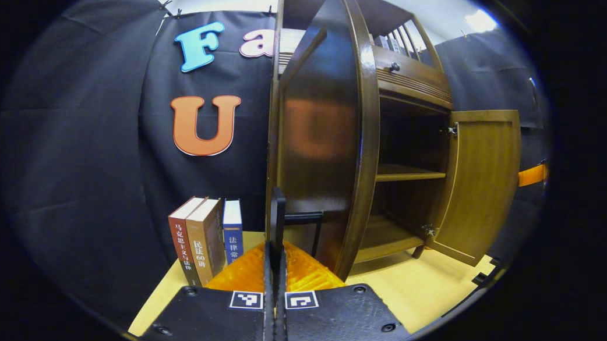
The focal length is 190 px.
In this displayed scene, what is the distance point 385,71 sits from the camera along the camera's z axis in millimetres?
352

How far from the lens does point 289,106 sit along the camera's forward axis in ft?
0.897

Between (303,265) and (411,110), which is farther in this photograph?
(411,110)

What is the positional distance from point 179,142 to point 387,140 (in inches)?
34.92

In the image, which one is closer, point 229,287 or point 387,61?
point 229,287

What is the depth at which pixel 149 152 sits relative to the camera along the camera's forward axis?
23.23 inches

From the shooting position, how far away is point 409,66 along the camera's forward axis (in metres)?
0.366

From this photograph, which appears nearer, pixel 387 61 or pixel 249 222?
pixel 387 61

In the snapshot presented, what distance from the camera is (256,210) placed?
785mm

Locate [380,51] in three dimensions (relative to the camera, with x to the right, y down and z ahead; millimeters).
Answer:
(207, -325, 344)

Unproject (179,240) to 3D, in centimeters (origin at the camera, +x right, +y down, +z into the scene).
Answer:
(-24.5, 17.0, 29.5)

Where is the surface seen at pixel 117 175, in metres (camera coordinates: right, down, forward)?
(-0.653, 0.035, 0.413)

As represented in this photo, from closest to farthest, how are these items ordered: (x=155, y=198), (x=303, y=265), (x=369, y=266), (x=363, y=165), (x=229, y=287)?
(x=229, y=287)
(x=303, y=265)
(x=363, y=165)
(x=369, y=266)
(x=155, y=198)

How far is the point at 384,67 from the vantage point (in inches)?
13.76

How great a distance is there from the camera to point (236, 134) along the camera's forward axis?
0.710m

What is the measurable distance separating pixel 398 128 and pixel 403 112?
0.212 metres

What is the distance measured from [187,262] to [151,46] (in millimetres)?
972

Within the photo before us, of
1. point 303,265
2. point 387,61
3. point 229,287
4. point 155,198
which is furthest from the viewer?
point 155,198

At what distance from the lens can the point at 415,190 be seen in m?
0.618

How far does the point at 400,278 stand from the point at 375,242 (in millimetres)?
179

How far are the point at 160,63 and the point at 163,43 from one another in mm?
143

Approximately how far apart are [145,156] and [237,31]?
0.807 m

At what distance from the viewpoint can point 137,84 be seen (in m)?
0.441
